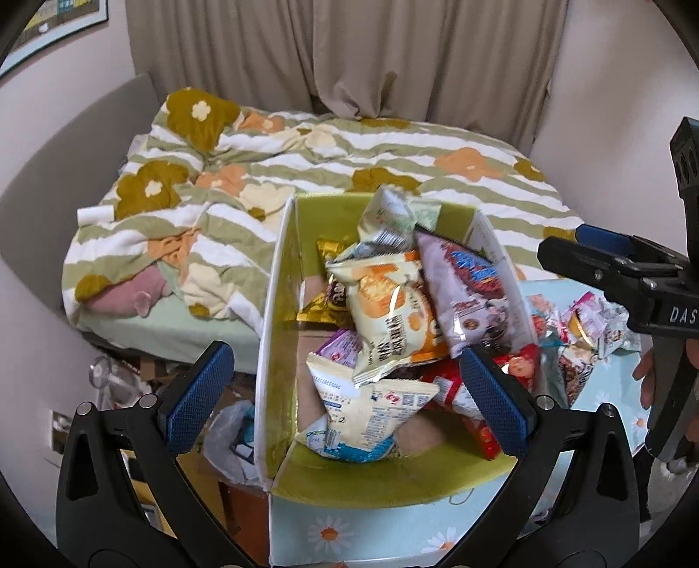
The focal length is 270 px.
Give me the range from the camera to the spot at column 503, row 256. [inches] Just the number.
11.1
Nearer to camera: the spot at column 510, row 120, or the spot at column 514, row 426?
spot at column 514, row 426
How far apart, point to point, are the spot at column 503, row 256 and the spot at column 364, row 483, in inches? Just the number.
11.1
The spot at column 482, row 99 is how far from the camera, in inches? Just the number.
42.0
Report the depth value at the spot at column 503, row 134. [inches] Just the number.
47.9
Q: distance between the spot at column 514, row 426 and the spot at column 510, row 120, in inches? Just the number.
65.2
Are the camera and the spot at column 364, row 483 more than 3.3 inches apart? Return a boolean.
True
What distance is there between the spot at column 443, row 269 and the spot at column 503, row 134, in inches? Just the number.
59.0
